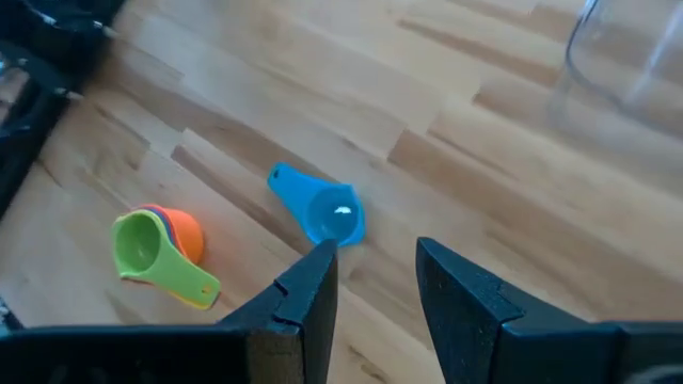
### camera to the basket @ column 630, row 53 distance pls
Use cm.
30.4 centimeters.

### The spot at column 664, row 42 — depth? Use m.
0.298 meters.

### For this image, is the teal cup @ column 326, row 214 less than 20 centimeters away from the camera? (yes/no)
No.

